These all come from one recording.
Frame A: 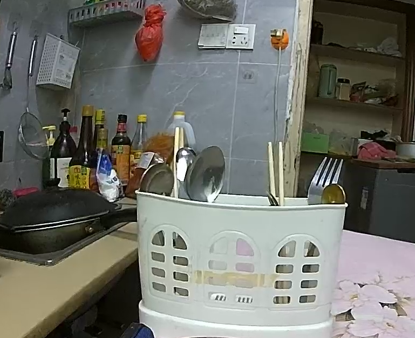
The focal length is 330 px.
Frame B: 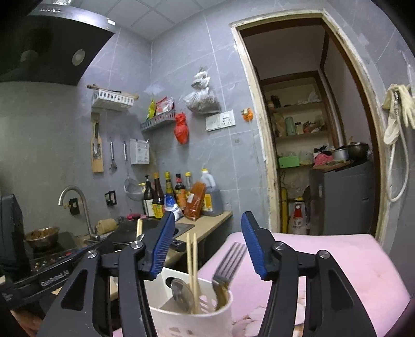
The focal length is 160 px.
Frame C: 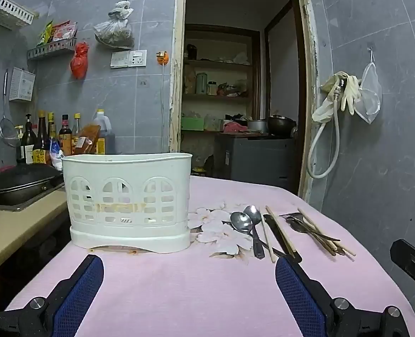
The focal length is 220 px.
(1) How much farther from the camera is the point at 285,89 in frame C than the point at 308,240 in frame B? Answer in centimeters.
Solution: 133.7
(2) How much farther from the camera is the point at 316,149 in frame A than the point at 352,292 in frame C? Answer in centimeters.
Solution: 185.8
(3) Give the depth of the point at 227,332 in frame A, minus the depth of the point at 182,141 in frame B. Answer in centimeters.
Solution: -66.9
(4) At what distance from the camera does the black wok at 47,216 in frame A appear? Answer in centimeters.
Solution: 56.9
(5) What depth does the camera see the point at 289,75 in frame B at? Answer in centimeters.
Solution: 160.9
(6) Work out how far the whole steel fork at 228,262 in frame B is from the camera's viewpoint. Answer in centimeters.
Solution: 15.6
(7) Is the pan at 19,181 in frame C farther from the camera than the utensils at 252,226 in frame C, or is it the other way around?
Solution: pan
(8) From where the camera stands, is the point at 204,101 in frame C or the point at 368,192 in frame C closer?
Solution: point at 368,192 in frame C
